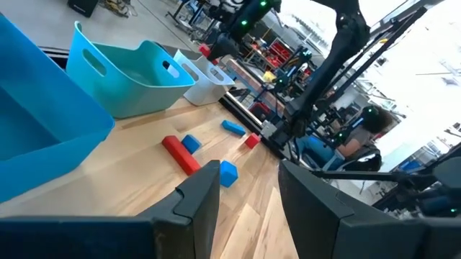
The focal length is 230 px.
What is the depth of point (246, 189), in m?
0.456
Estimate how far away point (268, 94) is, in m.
1.773
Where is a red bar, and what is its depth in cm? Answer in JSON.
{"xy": [188, 162], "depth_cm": 36.8}
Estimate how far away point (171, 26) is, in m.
5.155
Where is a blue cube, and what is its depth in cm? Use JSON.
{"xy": [234, 128], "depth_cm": 63.4}
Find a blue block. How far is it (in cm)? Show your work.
Location: (227, 169)
Edges: (229, 162), (229, 186)
Span in the image = 186 - 162 = 24 px
Physical span: about 4.3 cm
Distance = focal length * physical span / span in the image = 230 * 4.3 / 24 = 41.2 cm
